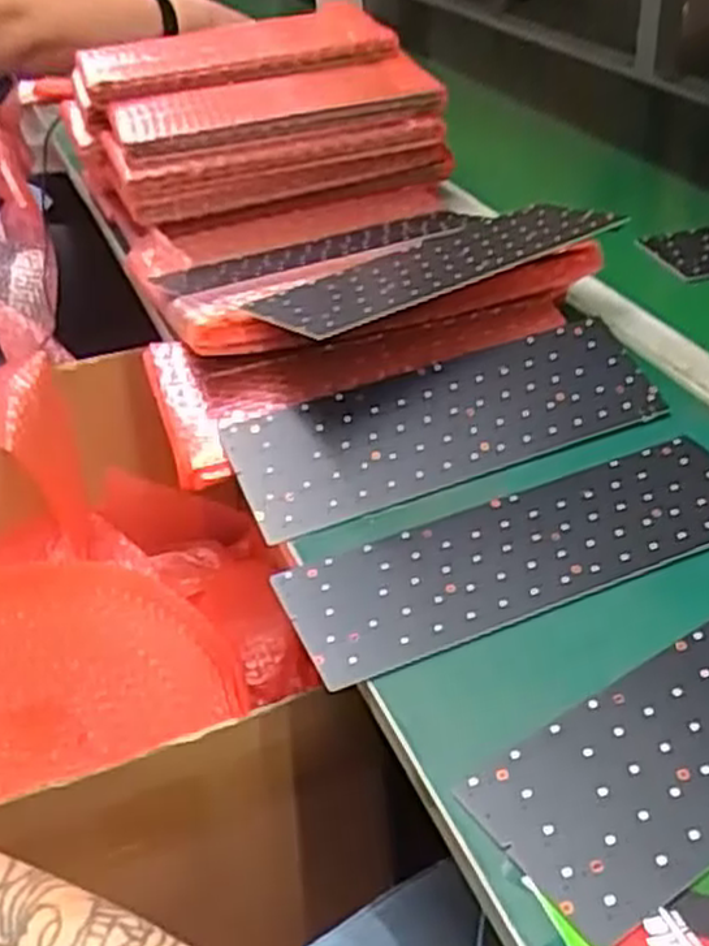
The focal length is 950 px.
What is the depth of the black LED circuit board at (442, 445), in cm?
61.4
